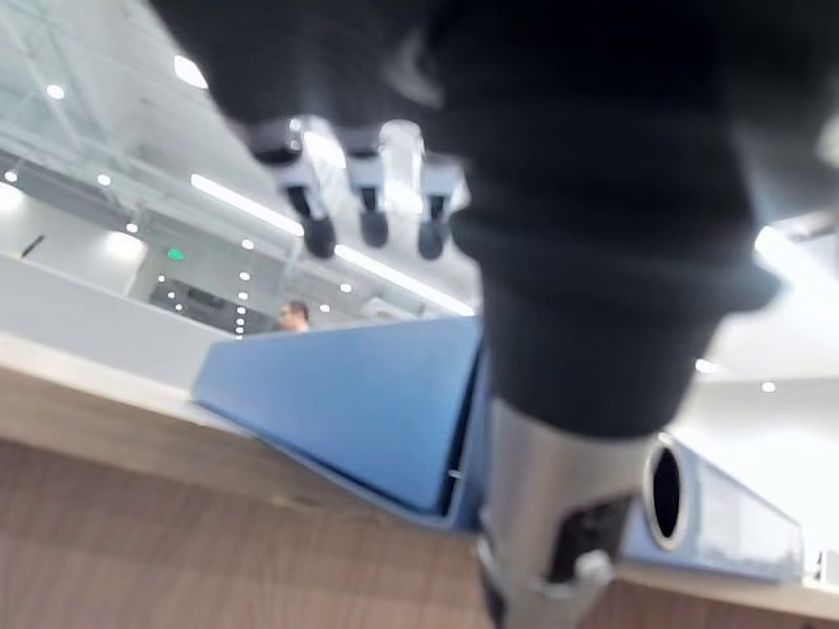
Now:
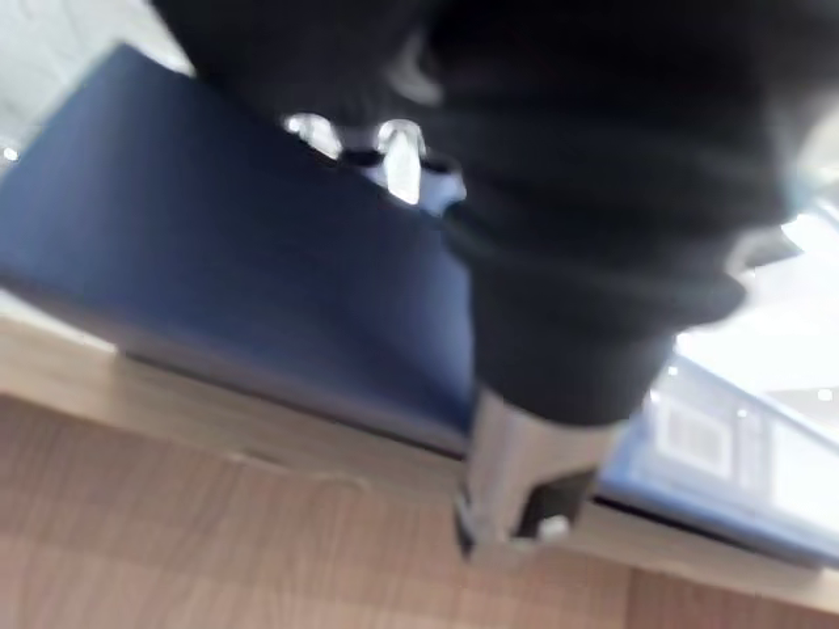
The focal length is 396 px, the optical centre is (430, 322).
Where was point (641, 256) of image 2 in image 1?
on the gripper
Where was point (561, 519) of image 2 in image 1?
on the gripper
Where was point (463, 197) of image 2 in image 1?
on the gripper
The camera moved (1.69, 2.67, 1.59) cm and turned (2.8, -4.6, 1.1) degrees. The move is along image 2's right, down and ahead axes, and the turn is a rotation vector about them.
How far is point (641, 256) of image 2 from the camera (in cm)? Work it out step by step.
In image 1: it moves with the camera, so can't triangulate
Depth by eye ≈ 5.5 cm
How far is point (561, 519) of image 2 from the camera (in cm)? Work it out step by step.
In image 1: it moves with the camera, so can't triangulate
Depth by eye ≈ 9.2 cm
